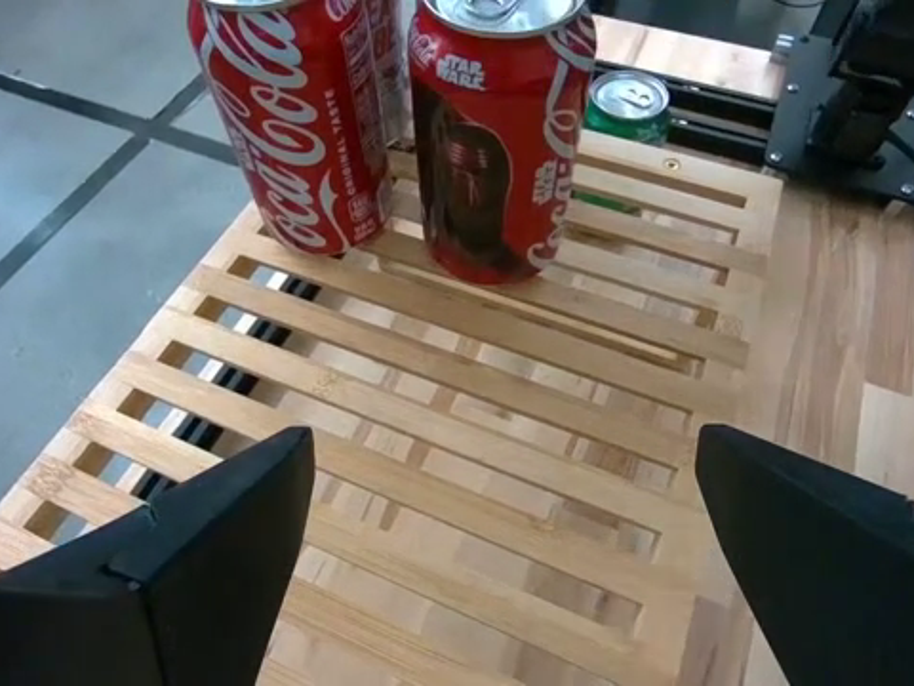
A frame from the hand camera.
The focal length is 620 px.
In the plane at right angles to the fingers, the tool must move to align with the red canned beverage near (x=284, y=48) by 0.072 metres left and 0.081 metres up.
Aiming the end effector at the can near (x=499, y=50) requires, in the camera image, a move up.
In the gripper's forward direction, the gap from the tips to the red canned beverage near (x=284, y=48) measures 0.146 metres.
